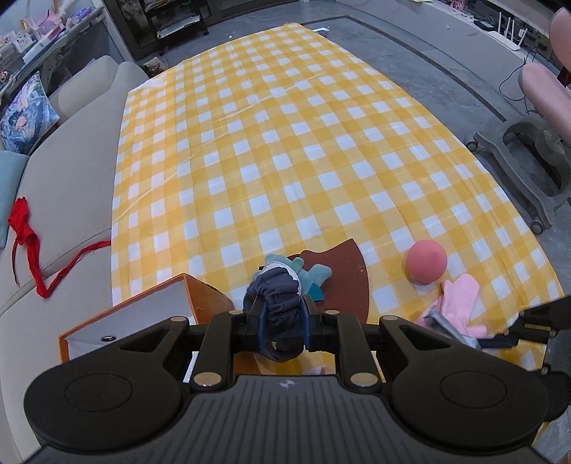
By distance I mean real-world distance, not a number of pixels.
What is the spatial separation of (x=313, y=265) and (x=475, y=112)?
1.247 meters

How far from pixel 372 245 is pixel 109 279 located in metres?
0.430

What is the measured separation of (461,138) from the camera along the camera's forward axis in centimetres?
88.0

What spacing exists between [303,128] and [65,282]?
0.551m

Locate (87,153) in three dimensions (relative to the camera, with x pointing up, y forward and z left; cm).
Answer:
(22.9, 54.5, 53.4)

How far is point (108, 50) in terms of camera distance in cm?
143.5

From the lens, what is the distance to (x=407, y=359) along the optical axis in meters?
0.064

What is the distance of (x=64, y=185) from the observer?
0.505m

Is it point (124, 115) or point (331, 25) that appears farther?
point (331, 25)

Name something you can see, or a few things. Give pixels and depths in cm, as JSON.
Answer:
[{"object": "checked cloth", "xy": [321, 150], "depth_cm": 41.5}]

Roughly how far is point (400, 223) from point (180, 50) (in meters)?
2.201

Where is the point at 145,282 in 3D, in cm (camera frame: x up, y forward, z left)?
(-6.6, 36.4, 21.6)

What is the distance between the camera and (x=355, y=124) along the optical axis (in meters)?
0.432

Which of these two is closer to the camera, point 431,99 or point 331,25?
point 431,99

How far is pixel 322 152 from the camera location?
413 mm

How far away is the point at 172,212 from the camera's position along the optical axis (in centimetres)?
40.7

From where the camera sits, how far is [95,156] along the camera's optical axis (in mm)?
533
